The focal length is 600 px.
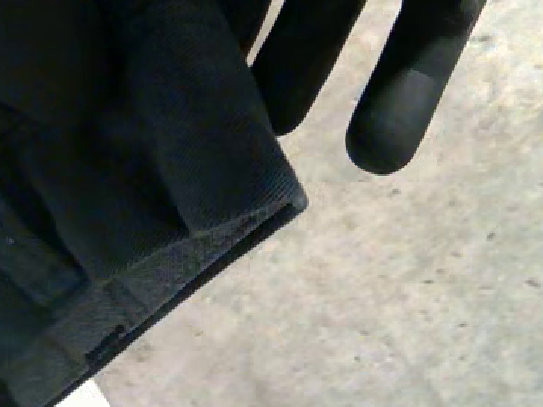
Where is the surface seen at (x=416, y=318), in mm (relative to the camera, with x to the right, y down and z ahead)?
(145, 115, 639)

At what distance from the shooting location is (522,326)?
624 mm

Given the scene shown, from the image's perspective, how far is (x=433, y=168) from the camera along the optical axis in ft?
2.096

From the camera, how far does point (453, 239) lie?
2.083 feet

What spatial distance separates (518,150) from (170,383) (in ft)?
1.460

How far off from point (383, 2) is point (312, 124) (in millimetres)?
152

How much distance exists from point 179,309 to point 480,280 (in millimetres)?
318

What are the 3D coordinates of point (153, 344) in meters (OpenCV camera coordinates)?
(-0.135, 0.160, 0.685)

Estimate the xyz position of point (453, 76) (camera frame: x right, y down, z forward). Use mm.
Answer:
(187, -133, 637)

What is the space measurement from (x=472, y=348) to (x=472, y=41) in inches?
12.23

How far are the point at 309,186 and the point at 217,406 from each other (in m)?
0.261

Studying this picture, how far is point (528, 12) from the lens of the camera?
62.5 cm

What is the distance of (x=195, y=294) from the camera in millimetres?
677

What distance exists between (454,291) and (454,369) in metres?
0.077

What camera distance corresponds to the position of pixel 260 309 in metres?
0.665

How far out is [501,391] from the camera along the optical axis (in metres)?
0.626

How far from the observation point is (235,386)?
668mm

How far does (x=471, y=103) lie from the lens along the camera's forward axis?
24.94 inches
